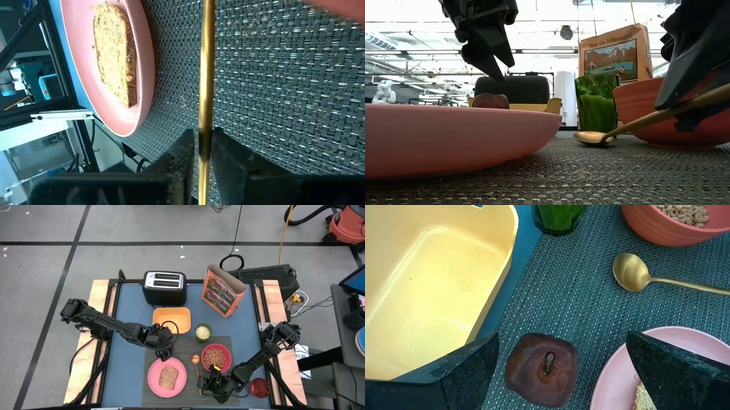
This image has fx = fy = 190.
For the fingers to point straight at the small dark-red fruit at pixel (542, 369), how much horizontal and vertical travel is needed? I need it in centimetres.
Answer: left 1.5, then down 3.5
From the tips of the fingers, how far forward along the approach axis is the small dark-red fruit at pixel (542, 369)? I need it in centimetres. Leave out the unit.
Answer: 1.9
